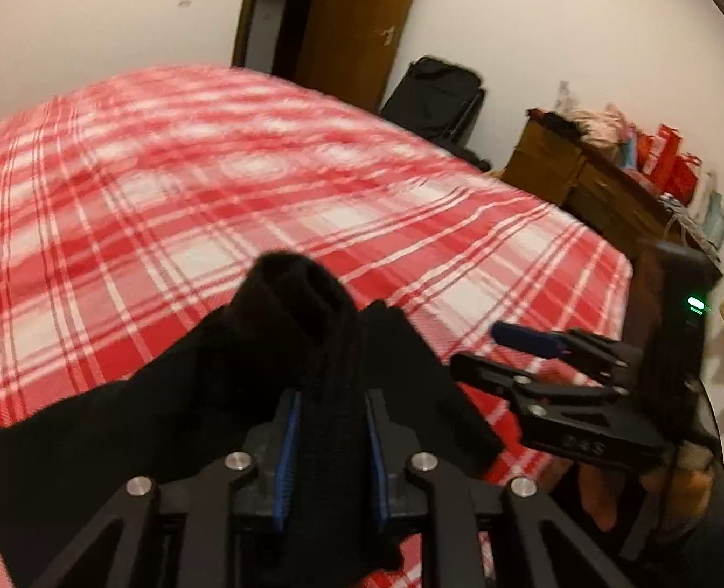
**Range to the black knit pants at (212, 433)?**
14.0 centimetres

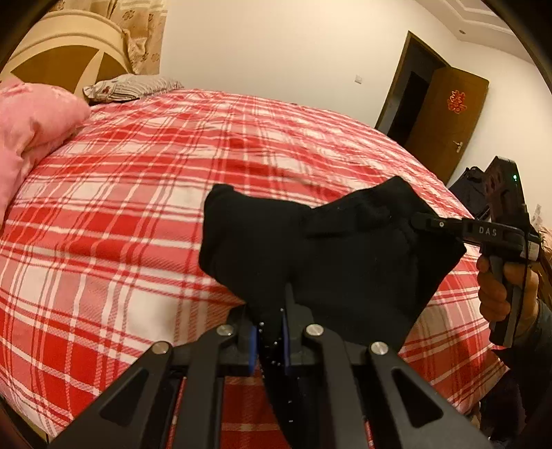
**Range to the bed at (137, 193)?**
24.1 centimetres

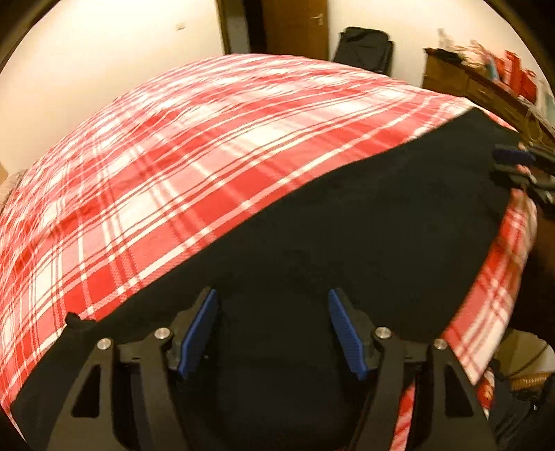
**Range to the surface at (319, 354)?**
9.8 centimetres

